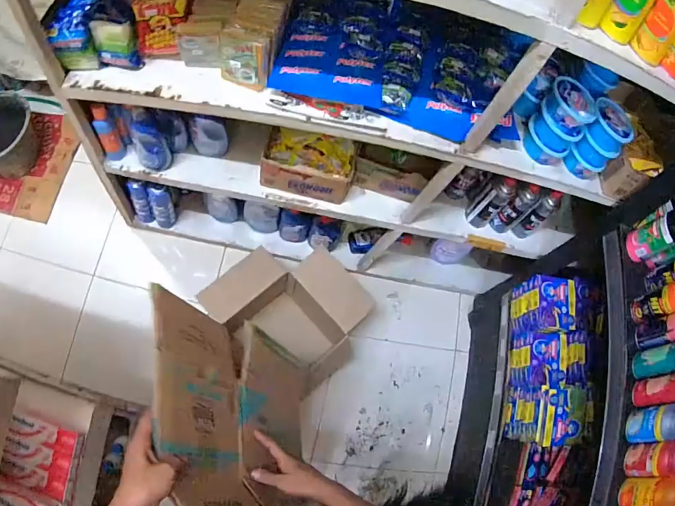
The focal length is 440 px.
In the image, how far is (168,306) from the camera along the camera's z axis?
1.779 feet

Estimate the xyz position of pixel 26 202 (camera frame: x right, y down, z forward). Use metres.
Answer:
(-1.163, -0.175, 1.321)

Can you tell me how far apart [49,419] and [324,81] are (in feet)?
2.719

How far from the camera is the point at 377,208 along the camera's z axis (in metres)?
1.068

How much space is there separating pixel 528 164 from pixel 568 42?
31.7cm

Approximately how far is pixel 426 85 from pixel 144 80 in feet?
1.739

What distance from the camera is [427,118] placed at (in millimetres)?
743

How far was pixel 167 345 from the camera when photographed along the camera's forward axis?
0.507m

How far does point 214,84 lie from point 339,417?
3.365 feet

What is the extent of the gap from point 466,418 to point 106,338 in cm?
121.2

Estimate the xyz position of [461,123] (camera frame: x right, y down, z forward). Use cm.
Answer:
(23.5, -22.8, 75.1)

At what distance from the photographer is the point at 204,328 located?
625 millimetres

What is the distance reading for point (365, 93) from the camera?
2.389 ft

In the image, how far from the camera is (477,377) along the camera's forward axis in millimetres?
1311

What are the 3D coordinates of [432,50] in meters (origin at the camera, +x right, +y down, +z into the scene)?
(0.195, -0.372, 0.747)

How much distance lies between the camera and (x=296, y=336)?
3.766 feet

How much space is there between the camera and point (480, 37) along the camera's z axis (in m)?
0.774
